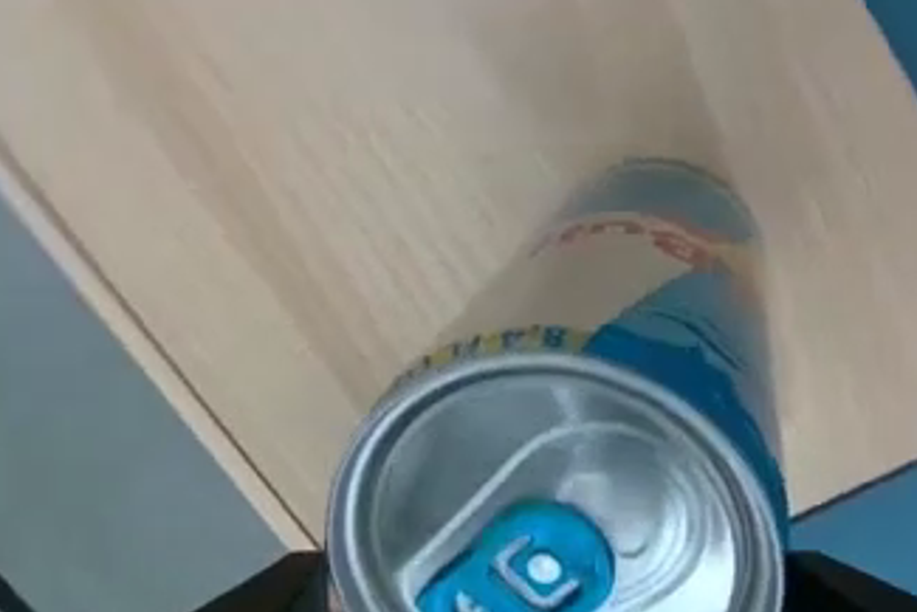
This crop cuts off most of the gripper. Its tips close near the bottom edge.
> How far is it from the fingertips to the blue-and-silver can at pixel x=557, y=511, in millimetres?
16 millimetres.
